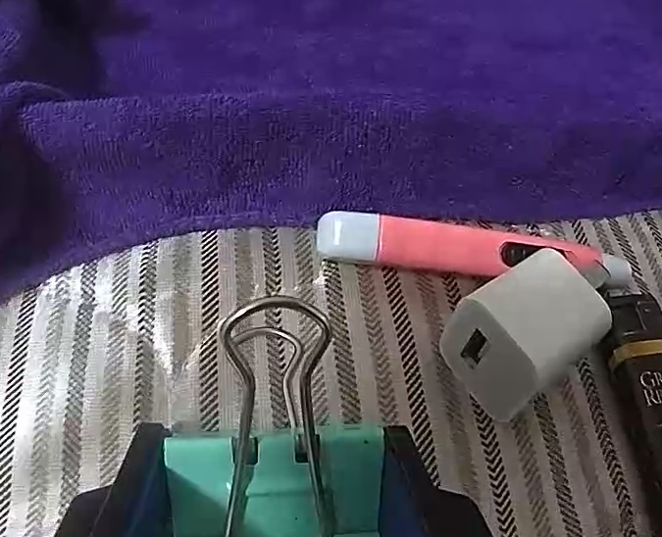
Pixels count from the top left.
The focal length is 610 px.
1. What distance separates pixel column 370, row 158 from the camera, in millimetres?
151 mm.
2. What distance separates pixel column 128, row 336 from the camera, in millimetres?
139 mm.
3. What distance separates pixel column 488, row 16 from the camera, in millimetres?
247 mm.
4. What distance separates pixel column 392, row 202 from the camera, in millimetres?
161 mm.
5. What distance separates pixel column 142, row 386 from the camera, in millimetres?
131 mm.
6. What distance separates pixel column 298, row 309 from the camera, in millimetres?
149 mm.
